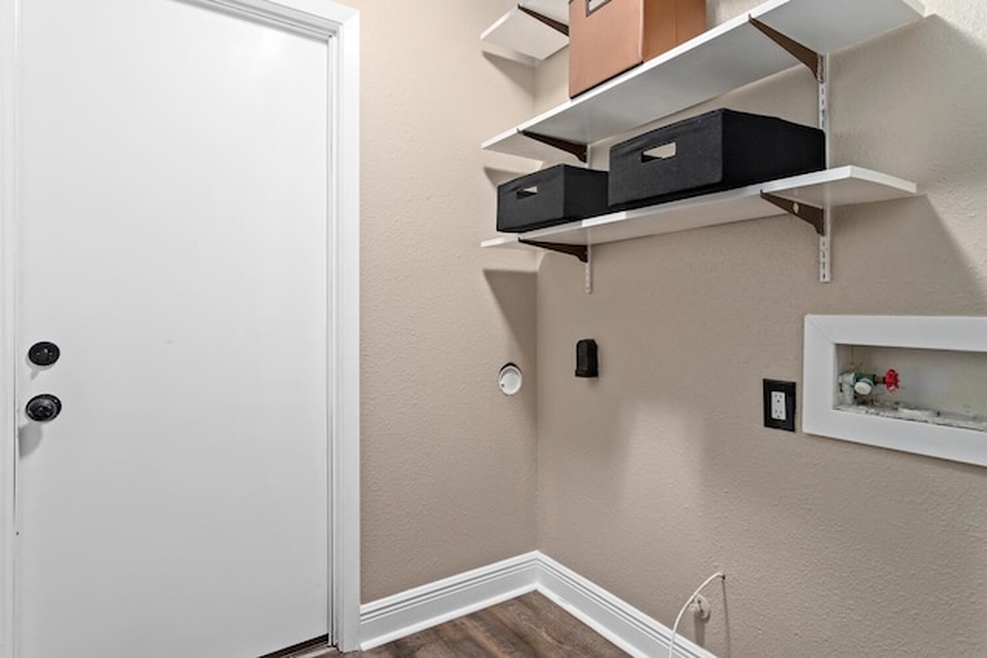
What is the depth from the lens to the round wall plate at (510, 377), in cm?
217.4
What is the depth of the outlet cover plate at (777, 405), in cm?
138.9
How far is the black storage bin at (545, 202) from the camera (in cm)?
161.7
